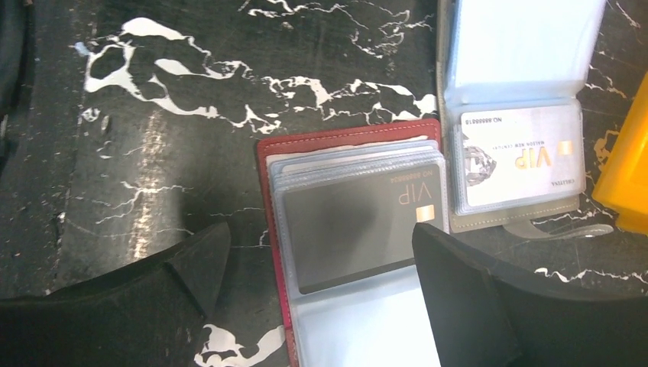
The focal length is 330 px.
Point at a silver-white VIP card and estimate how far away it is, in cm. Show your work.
Location: (523, 143)
Edges: (517, 109), (525, 202)
Size in pixels = √((525 − 517)² + (202 − 109)²) = 93 px
True size ≈ 5.6 cm
Distance = focal length × true size / size in pixels = 330 × 5.6 / 93 = 19.9 cm
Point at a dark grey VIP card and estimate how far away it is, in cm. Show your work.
Location: (351, 217)
Edges: (291, 242), (442, 214)
Size in pixels = √((442 − 291)² + (242 − 214)²) = 154 px
True size ≈ 8.5 cm
Distance = focal length × true size / size in pixels = 330 × 8.5 / 154 = 18.2 cm
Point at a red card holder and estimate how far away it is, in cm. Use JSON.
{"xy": [311, 141], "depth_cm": 17.2}
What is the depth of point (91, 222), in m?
0.15
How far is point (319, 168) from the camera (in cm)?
16.2
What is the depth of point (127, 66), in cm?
15.2
